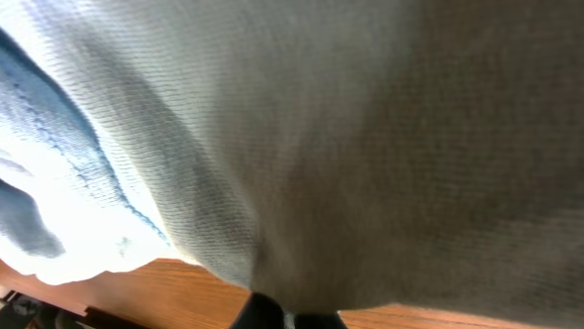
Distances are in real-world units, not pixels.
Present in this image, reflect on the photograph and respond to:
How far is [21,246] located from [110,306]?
233 millimetres

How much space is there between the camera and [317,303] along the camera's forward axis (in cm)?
6.7

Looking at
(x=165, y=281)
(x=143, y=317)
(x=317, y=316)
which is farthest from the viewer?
(x=143, y=317)

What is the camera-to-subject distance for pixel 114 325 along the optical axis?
395mm

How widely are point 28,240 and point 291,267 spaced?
0.159 metres

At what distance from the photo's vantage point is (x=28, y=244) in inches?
6.47

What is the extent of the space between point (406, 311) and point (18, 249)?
193mm

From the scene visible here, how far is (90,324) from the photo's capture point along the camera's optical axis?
0.408 metres

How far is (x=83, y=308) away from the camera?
43.2 cm

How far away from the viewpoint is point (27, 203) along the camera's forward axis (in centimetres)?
16.8

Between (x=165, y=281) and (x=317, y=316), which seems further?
(x=165, y=281)

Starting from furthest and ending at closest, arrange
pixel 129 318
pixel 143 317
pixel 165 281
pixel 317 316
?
pixel 129 318 → pixel 143 317 → pixel 165 281 → pixel 317 316

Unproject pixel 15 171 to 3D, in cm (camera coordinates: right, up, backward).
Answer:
(-13.4, -0.4, -15.3)

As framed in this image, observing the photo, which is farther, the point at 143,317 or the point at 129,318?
the point at 129,318

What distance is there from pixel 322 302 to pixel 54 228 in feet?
0.531

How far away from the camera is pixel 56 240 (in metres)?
0.167

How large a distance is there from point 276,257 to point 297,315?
0.024 meters

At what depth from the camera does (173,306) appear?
0.259 metres

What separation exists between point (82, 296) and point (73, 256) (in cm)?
27.6

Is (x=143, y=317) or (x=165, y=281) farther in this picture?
(x=143, y=317)

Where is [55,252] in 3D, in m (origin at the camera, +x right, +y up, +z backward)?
(-0.124, -0.046, -0.167)

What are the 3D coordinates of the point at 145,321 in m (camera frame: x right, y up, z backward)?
(-0.155, -0.165, -0.336)

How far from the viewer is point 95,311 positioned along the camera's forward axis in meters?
0.405
